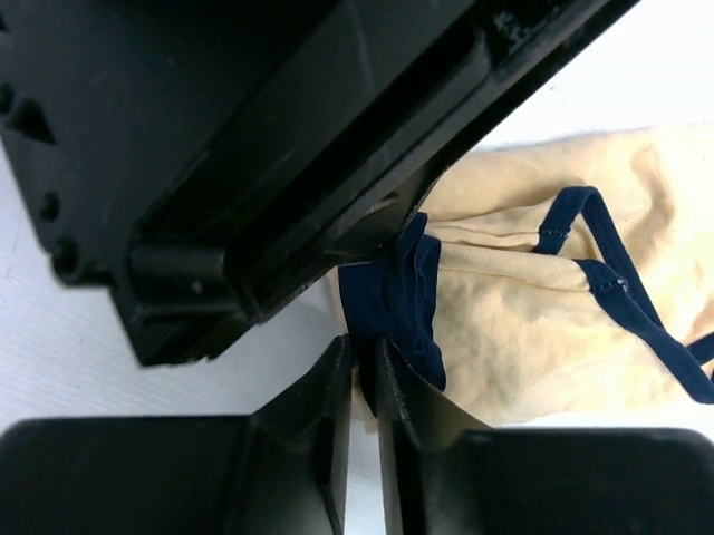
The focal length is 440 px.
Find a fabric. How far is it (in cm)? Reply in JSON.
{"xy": [533, 348], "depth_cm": 14.3}
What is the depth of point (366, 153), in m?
0.045
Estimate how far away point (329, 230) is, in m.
0.053
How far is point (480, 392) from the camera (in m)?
0.147
